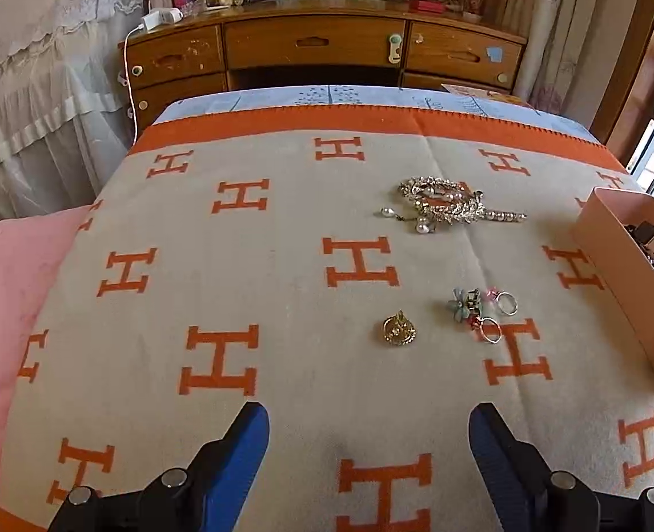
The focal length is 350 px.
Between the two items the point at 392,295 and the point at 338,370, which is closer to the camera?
the point at 338,370

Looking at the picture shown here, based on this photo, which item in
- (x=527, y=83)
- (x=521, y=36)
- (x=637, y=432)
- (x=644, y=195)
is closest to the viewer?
(x=637, y=432)

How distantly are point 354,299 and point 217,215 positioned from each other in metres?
0.14

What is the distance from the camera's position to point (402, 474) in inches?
5.65

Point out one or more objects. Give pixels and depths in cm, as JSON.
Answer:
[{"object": "round gold pendant", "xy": [400, 327], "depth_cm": 19.5}]

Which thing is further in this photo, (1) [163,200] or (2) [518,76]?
(2) [518,76]

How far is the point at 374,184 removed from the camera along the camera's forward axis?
29.2 centimetres

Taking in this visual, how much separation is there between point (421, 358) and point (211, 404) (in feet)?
0.39

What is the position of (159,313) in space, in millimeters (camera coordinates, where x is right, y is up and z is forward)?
(-110, -27, 211)

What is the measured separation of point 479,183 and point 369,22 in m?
0.75

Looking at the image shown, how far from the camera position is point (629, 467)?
0.12 metres

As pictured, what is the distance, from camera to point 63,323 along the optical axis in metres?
0.21

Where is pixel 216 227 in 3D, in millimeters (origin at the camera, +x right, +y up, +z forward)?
(-85, 31, 262)

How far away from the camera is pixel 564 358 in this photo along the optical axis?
0.18 meters

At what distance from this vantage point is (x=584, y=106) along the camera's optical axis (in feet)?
2.35

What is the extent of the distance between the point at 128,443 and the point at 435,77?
105.0cm

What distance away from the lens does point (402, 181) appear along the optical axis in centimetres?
29.6

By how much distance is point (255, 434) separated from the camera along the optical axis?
101 millimetres
